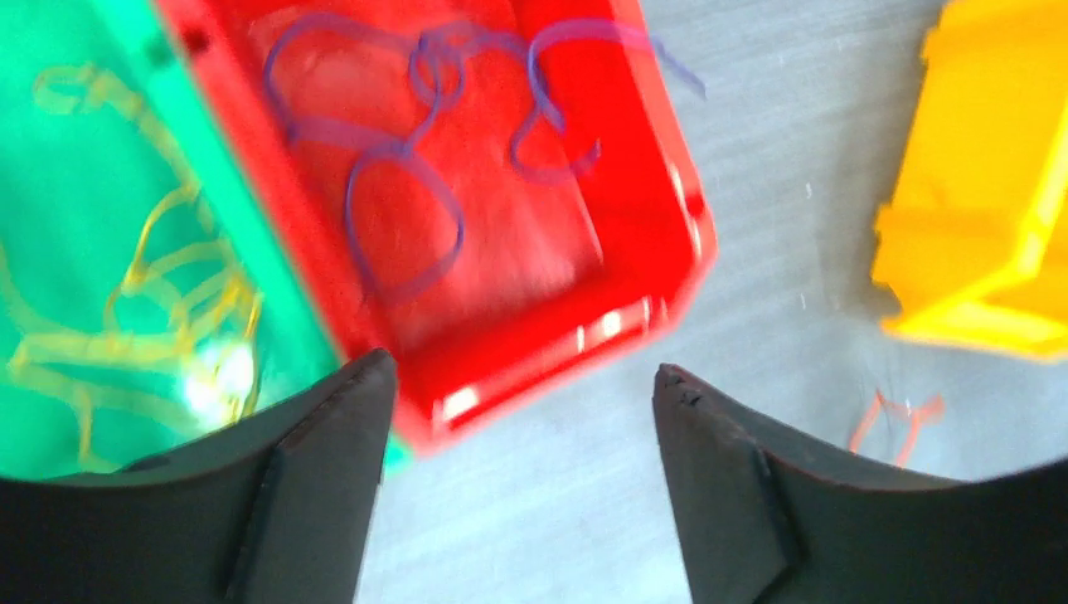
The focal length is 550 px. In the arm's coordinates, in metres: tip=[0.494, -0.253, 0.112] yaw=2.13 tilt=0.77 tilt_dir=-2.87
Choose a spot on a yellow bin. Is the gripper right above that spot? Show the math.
Yellow bin: pixel (969, 225)
Spot straight below the gripper: (469, 317)
Gap right in the picture ≈ 0.216 m
Gap up in the picture ≈ 0.040 m
Picture right, in the arm's axes = (cos(yaw), sin(yaw)) = (cos(2.13), sin(2.13)) = (-0.531, 0.848)
Picture up, in the arm's axes = (-sin(yaw), cos(yaw)) = (-0.848, -0.531)
Move = gap right · picture right + gap up · picture up = 0.216 · (-0.531, 0.848) + 0.040 · (-0.848, -0.531) = (-0.149, 0.162) m
New position = tip + move = (0.494, -0.253) + (-0.149, 0.162) = (0.345, -0.091) m
Distance to move = √((-0.149)² + 0.162²) = 0.220 m
Lined up (within 0.02 m)? 0.220 ≥ 0.02, so no
